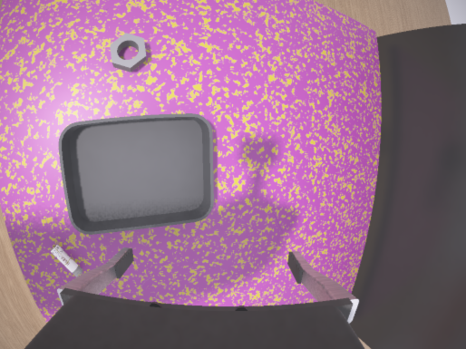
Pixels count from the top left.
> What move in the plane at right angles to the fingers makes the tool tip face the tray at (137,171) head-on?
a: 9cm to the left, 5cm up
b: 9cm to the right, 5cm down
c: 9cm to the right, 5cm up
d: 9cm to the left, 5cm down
a: 9cm to the left, 5cm up
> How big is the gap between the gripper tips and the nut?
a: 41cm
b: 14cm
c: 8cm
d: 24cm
d: 24cm
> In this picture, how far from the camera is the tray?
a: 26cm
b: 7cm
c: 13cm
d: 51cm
a: 26cm
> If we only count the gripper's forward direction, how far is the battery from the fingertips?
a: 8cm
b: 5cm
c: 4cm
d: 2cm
a: 8cm
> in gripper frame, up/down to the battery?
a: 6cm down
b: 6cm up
a: 6cm down
